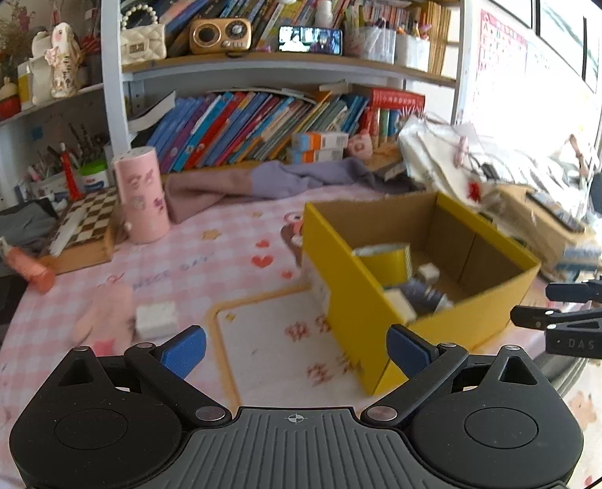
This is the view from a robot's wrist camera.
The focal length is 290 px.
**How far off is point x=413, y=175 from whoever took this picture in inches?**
23.4 in

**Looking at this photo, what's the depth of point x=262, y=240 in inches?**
19.6 in

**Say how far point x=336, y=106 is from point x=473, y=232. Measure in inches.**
20.9 in

